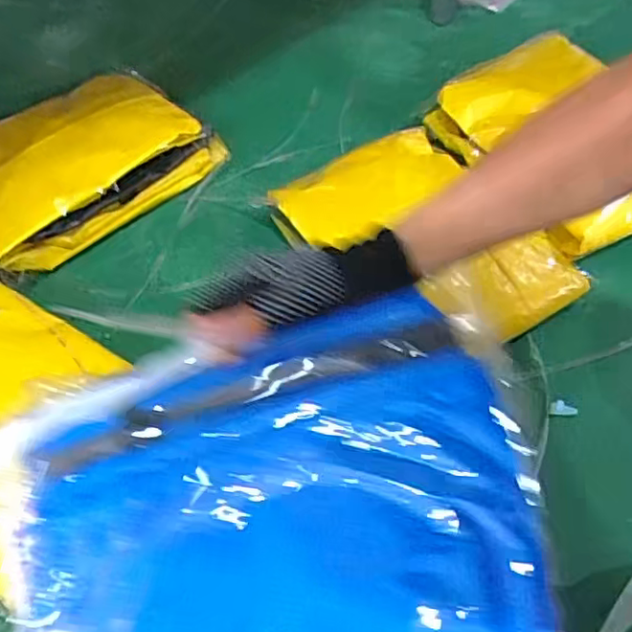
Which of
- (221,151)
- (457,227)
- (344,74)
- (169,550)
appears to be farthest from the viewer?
(344,74)

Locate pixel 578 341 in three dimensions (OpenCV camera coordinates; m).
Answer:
(0.295, 0.028, 0.677)

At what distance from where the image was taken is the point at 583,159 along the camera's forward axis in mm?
347

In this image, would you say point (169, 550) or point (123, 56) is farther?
point (123, 56)

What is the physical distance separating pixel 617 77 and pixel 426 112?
54.8 cm

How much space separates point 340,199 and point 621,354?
1.192 ft

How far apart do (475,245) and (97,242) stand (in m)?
0.60

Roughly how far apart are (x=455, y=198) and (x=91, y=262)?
1.910ft

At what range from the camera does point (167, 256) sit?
815mm

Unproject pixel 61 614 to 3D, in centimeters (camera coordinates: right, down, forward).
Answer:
(-12.0, 14.1, 28.7)

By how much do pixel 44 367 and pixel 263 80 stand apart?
0.57 meters

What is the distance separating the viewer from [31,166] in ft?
2.54

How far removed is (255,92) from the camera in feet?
3.19

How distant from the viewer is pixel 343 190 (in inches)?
28.58

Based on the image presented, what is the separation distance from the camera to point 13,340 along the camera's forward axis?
0.64 meters

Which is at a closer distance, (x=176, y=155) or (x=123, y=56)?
(x=176, y=155)

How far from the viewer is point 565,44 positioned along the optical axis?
0.86 m

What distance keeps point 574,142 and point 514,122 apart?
0.48m

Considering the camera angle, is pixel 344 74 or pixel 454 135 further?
pixel 344 74

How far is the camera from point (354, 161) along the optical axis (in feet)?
2.47

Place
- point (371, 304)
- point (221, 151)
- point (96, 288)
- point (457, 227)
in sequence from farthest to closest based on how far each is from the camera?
point (221, 151) > point (96, 288) > point (457, 227) > point (371, 304)

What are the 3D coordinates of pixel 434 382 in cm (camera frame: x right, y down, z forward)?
(5.3, 3.0, 27.1)

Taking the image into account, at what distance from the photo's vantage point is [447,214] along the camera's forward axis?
0.36 metres
